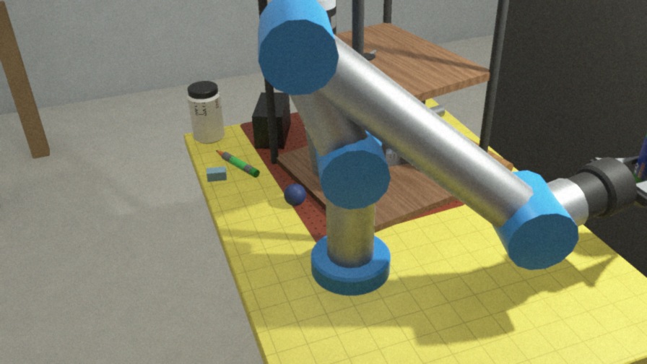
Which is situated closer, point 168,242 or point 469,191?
point 469,191

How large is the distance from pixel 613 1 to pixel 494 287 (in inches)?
24.39

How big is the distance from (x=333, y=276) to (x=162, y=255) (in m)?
1.519

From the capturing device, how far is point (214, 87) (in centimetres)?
126.1

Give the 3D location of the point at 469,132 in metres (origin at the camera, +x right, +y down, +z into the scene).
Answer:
(0.312, -0.106, 1.322)

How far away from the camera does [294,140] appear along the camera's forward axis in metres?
1.309

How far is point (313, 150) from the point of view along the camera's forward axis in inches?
44.44

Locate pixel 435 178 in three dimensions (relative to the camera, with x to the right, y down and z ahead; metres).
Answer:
(0.144, -0.005, 0.789)

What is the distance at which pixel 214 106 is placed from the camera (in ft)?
4.142

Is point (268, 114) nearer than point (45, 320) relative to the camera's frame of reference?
Yes

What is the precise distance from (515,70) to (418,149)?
83.1 centimetres

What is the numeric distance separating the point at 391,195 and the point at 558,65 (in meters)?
0.530

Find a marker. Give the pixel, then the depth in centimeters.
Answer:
(239, 164), 120.8 centimeters

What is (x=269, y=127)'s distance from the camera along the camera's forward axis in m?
1.186

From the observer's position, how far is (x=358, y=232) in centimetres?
87.8

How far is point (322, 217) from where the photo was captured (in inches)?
42.46

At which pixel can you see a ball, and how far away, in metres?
(294, 194), 1.083 metres

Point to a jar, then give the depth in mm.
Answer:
(206, 112), 1260 mm

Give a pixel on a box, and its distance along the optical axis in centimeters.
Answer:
(280, 120), 124.2 centimeters

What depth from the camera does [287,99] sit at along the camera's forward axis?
1304 millimetres

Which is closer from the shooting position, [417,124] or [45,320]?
[417,124]
